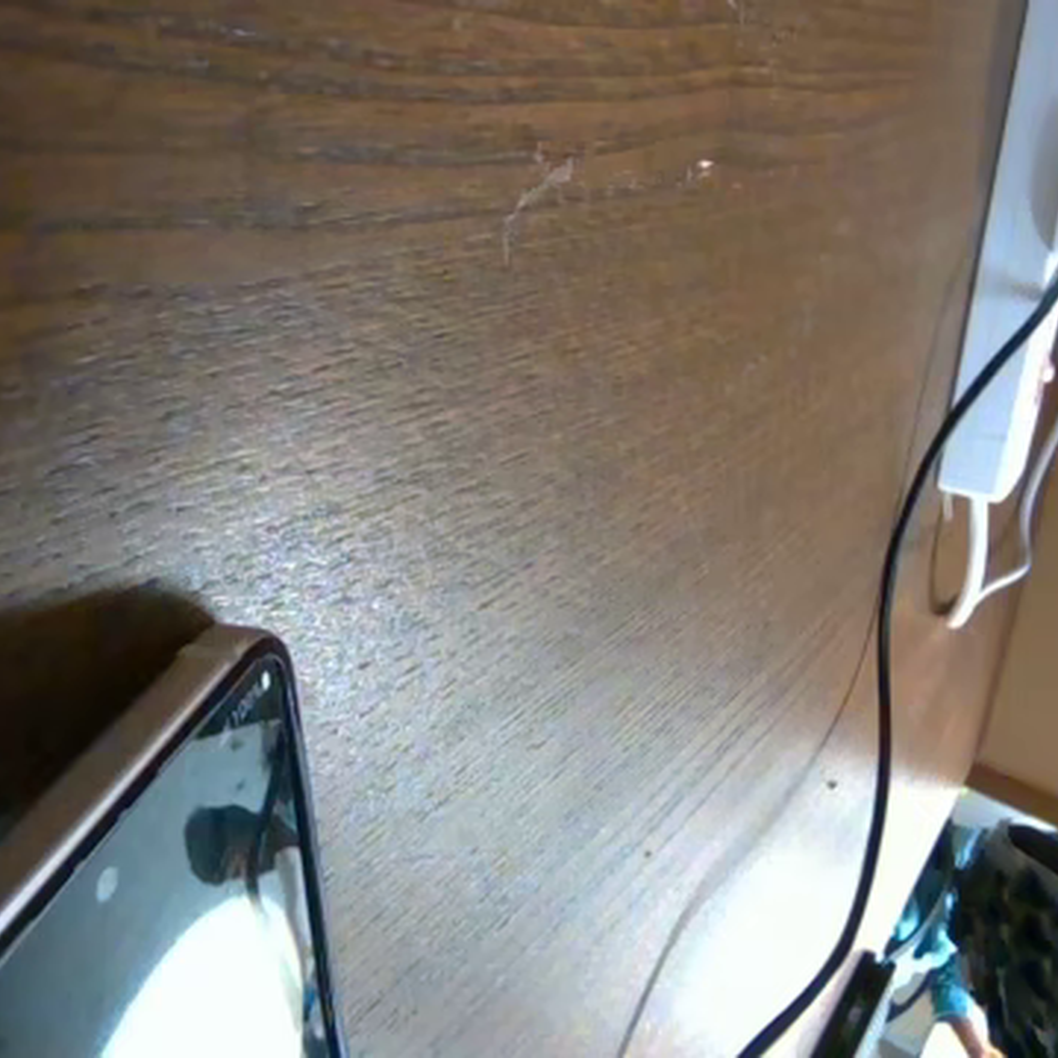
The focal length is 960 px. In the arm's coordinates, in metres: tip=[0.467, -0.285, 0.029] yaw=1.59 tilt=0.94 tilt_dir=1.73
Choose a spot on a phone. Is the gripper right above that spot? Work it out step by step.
Phone: pixel (121, 941)
Spot straight below the gripper: (310, 756)
Offset right in the picture ≈ -0.028 m
Offset up in the picture ≈ -0.005 m
Picture right, in the arm's axes = (cos(yaw), sin(yaw)) = (cos(1.59), sin(1.59)) = (-0.019, 1.000)
Picture up, in the arm's axes = (-sin(yaw), cos(yaw)) = (-1.000, -0.019)
Move = offset right * picture right + offset up * picture up = -0.028 * (-0.019, 1.000) + (-0.005) * (-1.000, -0.019) = (0.006, -0.028) m
New position = tip + move = (0.467, -0.285) + (0.006, -0.028) = (0.473, -0.313) m
Distance to move = sqrt(0.006^2 + (-0.028)^2) = 0.029 m
Lined up (within 0.02 m)? 0.029 >= 0.02, so no
